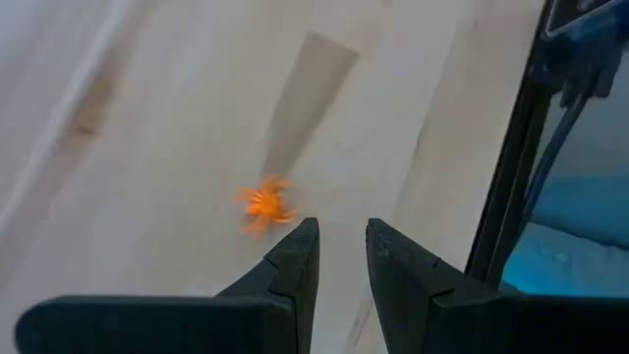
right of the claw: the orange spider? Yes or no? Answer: no
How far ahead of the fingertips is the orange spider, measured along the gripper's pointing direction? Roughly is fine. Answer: about 6 cm
